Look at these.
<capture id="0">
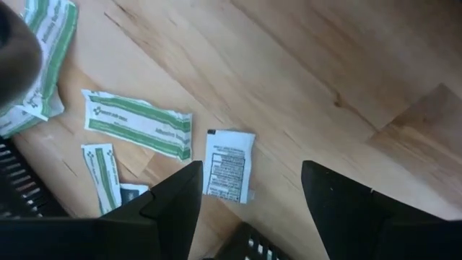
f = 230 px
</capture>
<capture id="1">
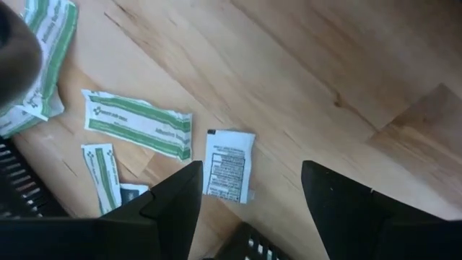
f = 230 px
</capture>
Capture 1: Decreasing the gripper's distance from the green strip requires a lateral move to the left.
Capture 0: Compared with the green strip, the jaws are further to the right in the image.
